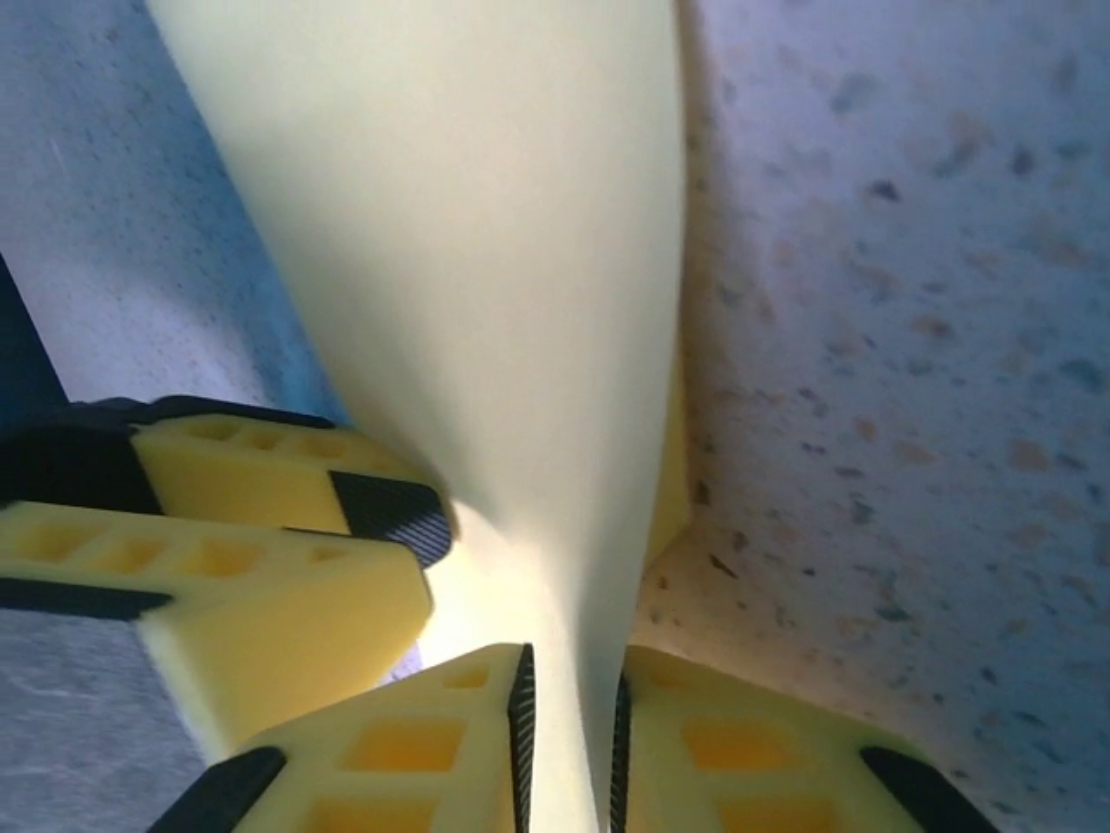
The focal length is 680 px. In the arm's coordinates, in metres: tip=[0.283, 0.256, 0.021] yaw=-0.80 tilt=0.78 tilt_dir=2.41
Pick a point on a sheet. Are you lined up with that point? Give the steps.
Sheet: at (467, 228)
Going straight down, the gripper lands at: (623, 629)
Gap right in the picture ≈ -0.032 m
Gap up in the picture ≈ 0.053 m
Picture right, in the arm's axes = (cos(yaw), sin(yaw)) = (cos(-0.80), sin(-0.80)) = (0.697, -0.717)
Picture up, in the arm's axes = (-sin(yaw), cos(yaw)) = (0.717, 0.697)
Move = gap right × picture right + gap up × picture up = -0.032 × (0.697, -0.717) + 0.053 × (0.717, 0.697) = (0.016, 0.060) m
New position = tip + move = (0.283, 0.256) + (0.016, 0.060) = (0.299, 0.316) m
Distance to move = √(0.016² + 0.060²) = 0.062 m
Lined up (within 0.02 m)? 0.062 ≥ 0.02, so no
